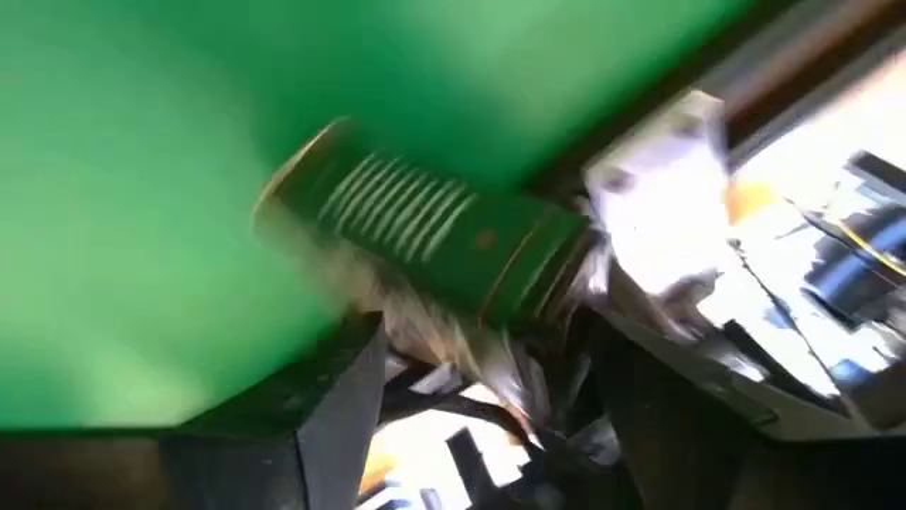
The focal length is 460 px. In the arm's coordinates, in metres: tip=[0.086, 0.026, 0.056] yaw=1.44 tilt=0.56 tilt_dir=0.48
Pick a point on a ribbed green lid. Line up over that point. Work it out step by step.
Ribbed green lid: at (382, 213)
Going straight down, the gripper lands at: (405, 153)
Gap right in the picture ≈ -0.017 m
Gap up in the picture ≈ 0.013 m, ignoring height (the point only appears below the landing spot because of the viewpoint)
Picture right, in the arm's axes = (cos(yaw), sin(yaw)) = (cos(1.44), sin(1.44)) = (0.130, 0.991)
Picture up, in the arm's axes = (-sin(yaw), cos(yaw)) = (-0.991, 0.130)
Move = gap right * picture right + gap up * picture up = -0.017 * (0.130, 0.991) + 0.013 * (-0.991, 0.130) = (-0.015, -0.015) m
New position = tip + move = (0.086, 0.026) + (-0.015, -0.015) = (0.071, 0.011) m
Length of the move = sqrt((-0.015)^2 + (-0.015)^2) = 0.021 m
Already lined up (within 0.02 m)? 0.021 >= 0.02, so no
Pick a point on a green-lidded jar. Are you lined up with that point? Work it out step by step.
Green-lidded jar: at (423, 233)
Going straight down, the gripper lands at: (405, 153)
Gap right in the picture ≈ -0.010 m, ignoring height (the point only appears right of the landing spot because of the viewpoint)
Gap up in the picture ≈ 0.014 m, ignoring height (the point only appears below the landing spot because of the viewpoint)
Picture right, in the arm's axes = (cos(yaw), sin(yaw)) = (cos(1.44), sin(1.44)) = (0.130, 0.991)
Picture up, in the arm's axes = (-sin(yaw), cos(yaw)) = (-0.991, 0.130)
Move = gap right * picture right + gap up * picture up = -0.010 * (0.130, 0.991) + 0.014 * (-0.991, 0.130) = (-0.015, -0.008) m
New position = tip + move = (0.086, 0.026) + (-0.015, -0.008) = (0.071, 0.018) m
Length of the move = sqrt((-0.015)^2 + (-0.008)^2) = 0.017 m
Lined up (within 0.02 m)? 0.017 < 0.02, so yes
